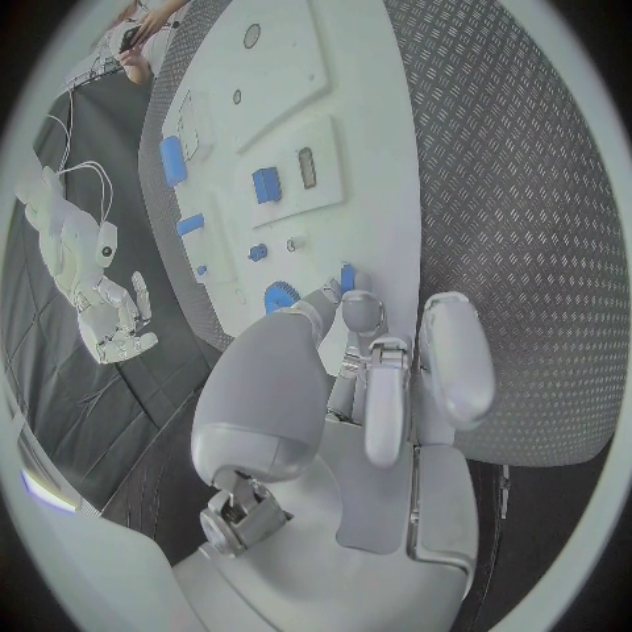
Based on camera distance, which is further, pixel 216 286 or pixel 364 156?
pixel 216 286

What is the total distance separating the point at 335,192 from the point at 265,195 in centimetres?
5.4

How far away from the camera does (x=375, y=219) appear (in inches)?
4.46

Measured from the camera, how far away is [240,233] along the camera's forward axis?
0.625 feet

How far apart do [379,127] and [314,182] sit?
5.5cm

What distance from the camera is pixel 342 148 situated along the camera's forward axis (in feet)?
0.326

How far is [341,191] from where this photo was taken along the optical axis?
10.9 cm

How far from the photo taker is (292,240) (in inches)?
5.69

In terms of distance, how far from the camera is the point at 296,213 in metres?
0.143

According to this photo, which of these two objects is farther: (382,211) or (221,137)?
(221,137)

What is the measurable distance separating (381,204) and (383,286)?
0.051m

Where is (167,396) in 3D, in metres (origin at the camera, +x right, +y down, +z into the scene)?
(-0.945, 0.398, 0.851)

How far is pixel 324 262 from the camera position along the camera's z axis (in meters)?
0.154

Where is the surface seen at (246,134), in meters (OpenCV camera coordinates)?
(-0.063, -0.129, 0.120)

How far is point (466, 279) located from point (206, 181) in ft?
0.945

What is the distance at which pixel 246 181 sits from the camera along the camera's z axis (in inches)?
5.82

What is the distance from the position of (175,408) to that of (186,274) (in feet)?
3.076

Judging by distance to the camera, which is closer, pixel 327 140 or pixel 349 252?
pixel 327 140

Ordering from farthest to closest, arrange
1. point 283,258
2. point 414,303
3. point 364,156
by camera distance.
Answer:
1. point 283,258
2. point 414,303
3. point 364,156

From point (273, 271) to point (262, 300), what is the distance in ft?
0.155

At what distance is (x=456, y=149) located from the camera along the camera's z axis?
7.0cm

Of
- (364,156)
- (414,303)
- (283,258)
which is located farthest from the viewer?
(283,258)

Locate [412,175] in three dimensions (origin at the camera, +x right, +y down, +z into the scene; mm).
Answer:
(57, -69, 88)
